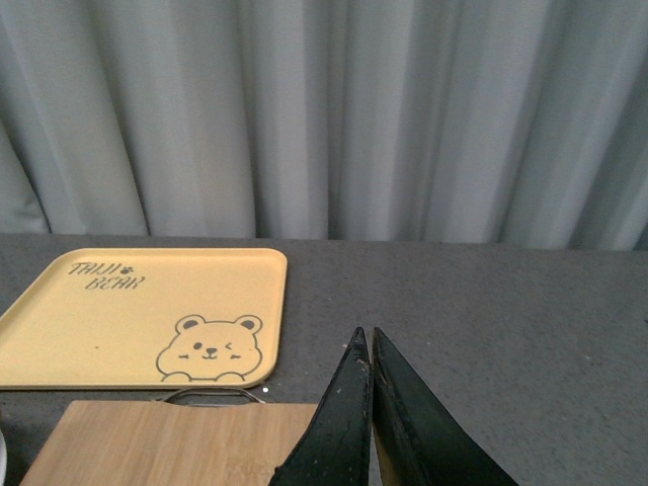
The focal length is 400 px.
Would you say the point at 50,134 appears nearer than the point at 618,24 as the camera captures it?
No

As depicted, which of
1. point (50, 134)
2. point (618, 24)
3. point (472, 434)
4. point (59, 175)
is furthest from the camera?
point (59, 175)

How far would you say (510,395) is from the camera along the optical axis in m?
0.381

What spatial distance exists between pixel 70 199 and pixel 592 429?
68.9 cm

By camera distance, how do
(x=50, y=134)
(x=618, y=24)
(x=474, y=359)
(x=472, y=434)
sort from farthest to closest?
(x=50, y=134) > (x=618, y=24) > (x=474, y=359) > (x=472, y=434)

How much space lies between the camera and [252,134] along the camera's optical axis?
1.833 ft

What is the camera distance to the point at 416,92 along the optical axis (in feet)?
1.697

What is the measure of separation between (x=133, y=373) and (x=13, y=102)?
0.399 meters

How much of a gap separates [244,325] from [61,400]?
0.605 feet

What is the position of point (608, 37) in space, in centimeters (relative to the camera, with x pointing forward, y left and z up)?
(47.0, -33.3, 24.7)

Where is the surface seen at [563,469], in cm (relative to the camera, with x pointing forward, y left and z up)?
(32.2, -19.3, -17.9)

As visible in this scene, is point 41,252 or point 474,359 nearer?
point 474,359

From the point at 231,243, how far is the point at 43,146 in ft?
0.932

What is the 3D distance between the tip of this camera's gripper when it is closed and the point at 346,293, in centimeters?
41.2

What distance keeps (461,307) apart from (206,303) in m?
0.309

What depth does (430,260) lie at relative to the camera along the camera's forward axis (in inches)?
22.68

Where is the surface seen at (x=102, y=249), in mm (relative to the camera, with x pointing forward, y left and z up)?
(572, 317, -2)

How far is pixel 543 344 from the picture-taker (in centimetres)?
43.7

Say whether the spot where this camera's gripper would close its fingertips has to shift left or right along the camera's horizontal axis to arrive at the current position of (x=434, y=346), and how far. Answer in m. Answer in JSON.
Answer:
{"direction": "right", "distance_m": 0.111}

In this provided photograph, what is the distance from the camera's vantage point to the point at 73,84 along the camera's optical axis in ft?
1.576

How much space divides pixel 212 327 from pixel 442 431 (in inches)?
16.36

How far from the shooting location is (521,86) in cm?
49.2

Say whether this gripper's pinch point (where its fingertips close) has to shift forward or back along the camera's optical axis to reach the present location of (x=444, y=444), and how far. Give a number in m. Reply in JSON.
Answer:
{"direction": "back", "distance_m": 0.036}

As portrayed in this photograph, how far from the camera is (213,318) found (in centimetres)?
46.4

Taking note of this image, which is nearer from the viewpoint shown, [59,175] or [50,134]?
[50,134]

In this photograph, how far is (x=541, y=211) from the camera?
605 mm

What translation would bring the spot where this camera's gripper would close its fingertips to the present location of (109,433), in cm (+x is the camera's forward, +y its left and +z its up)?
(22.9, 18.5, -13.1)
